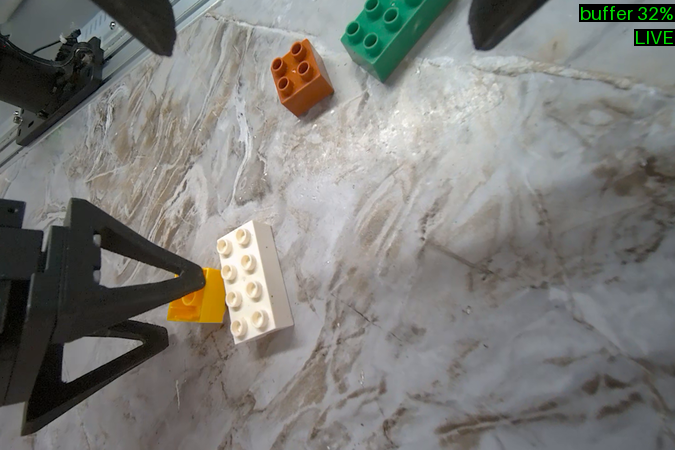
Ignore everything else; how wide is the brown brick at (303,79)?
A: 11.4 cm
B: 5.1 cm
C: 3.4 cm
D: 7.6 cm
C
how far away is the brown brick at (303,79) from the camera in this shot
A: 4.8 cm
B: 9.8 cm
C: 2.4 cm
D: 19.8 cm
D
